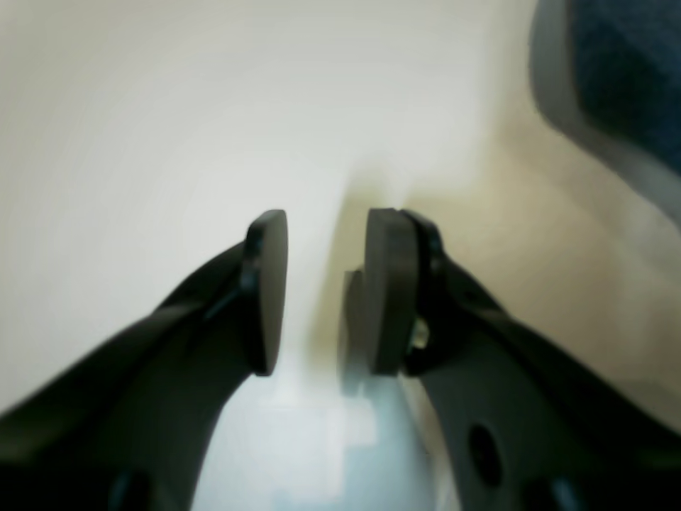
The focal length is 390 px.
i need the depth for the surface at (289, 421)
I need it in cm. Roughly is fine.
15 cm
Range to the surface at (501, 124) in cm? Roughly is fine.
15 cm
distance camera the surface at (49, 295)
I need it in cm. Roughly is fine.
17 cm
Is the surface at (233, 433) or is the surface at (127, 141) the farther one from the camera?
the surface at (127, 141)
Kindly provide the distance between the surface at (289, 421) and the surface at (49, 295). I need it in cm. Roughly is fine.
12 cm
